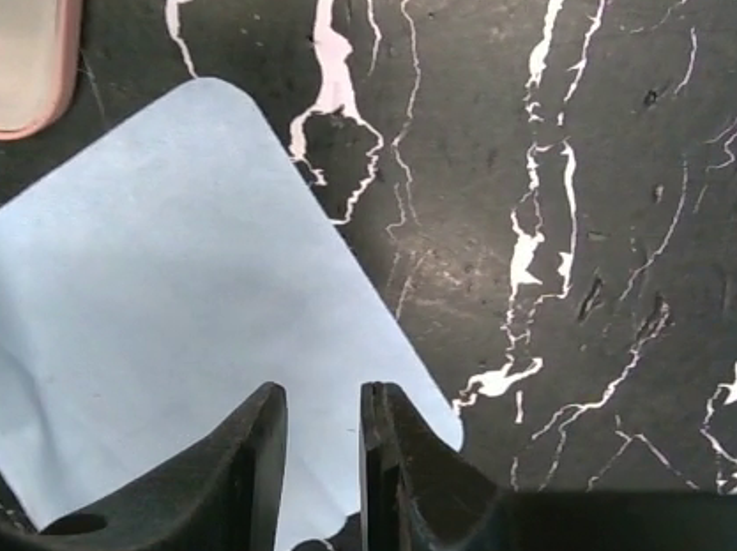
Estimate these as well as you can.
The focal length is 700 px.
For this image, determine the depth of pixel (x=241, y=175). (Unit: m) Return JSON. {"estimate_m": 0.182}
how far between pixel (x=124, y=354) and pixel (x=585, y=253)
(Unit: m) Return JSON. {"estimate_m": 0.134}
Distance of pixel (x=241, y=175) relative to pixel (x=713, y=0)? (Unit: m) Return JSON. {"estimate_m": 0.127}
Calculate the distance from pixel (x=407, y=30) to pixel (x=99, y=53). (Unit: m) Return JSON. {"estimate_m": 0.075}
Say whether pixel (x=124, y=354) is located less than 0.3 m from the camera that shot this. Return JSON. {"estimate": true}
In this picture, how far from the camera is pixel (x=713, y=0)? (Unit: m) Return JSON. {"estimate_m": 0.178}
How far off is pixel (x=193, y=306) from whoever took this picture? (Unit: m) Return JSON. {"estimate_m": 0.193}
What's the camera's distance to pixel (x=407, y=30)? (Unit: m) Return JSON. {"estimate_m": 0.174}
